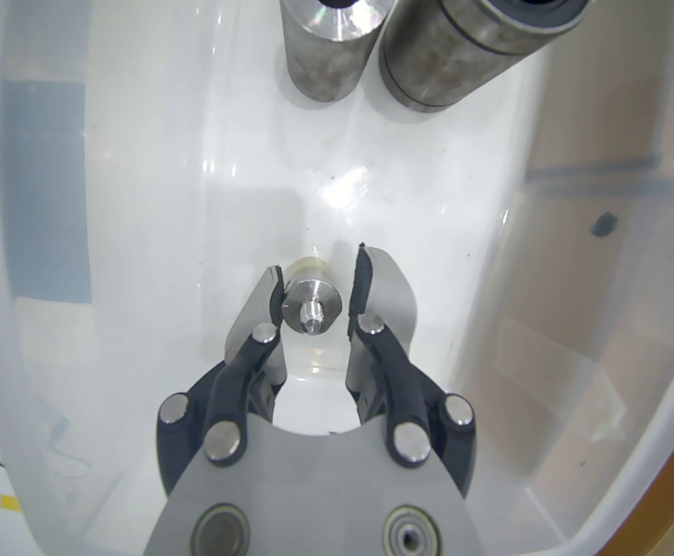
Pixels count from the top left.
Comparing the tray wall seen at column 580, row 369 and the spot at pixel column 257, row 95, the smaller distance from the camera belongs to the tray wall seen at column 580, row 369.
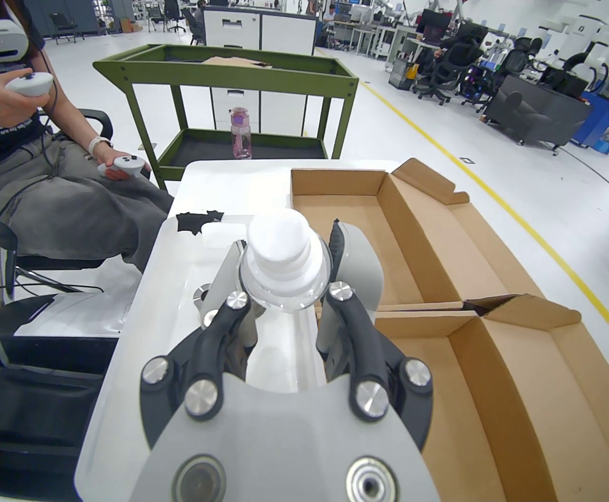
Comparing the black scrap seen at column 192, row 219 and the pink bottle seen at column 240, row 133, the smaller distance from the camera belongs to the black scrap.
